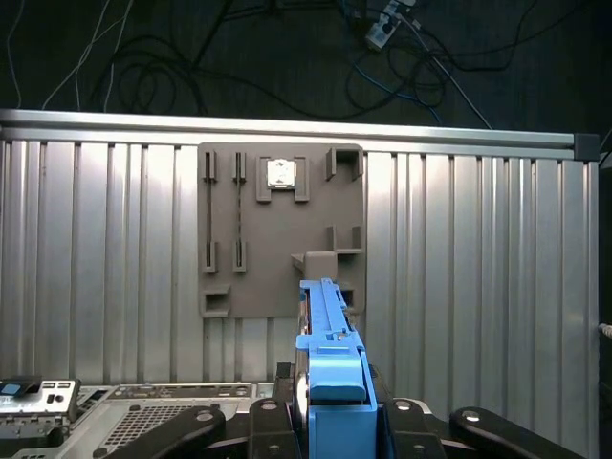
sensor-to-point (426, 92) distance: 137.1 centimetres
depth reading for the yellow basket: Not in view
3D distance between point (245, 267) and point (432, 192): 26.4 centimetres
